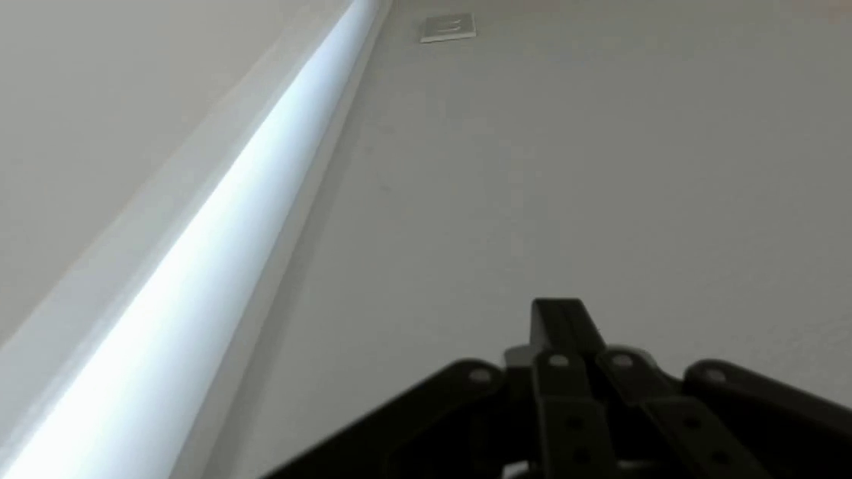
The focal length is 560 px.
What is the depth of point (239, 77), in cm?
44.0
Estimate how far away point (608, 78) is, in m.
0.526
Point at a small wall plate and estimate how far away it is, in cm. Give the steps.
Position in the image: (448, 27)
Edge pixels: (420, 31), (474, 25)
Span in pixels = √((474 − 420)² + (31 − 25)²) = 54 px
Actual span ≈ 7.3 cm
Distance = focal length × actual span ÷ span in pixels = 560 × 7.3 ÷ 54 = 75.7 cm
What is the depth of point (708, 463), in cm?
8.7
